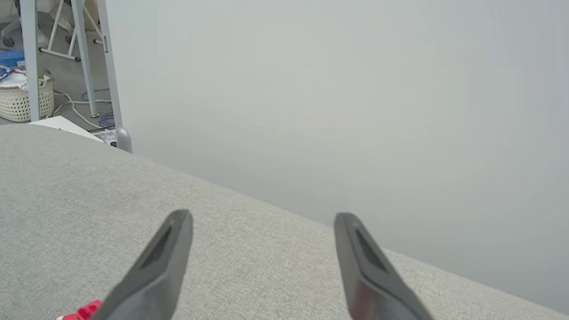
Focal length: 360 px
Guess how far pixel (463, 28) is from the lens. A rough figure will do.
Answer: around 48cm
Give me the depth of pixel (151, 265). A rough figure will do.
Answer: around 8cm
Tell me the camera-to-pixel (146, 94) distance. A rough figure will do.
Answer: around 78cm
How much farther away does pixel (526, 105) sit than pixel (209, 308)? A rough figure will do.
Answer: around 19cm
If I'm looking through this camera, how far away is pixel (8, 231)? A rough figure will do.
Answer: around 34cm
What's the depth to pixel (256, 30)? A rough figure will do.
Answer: around 60cm
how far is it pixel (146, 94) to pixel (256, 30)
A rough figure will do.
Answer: around 32cm
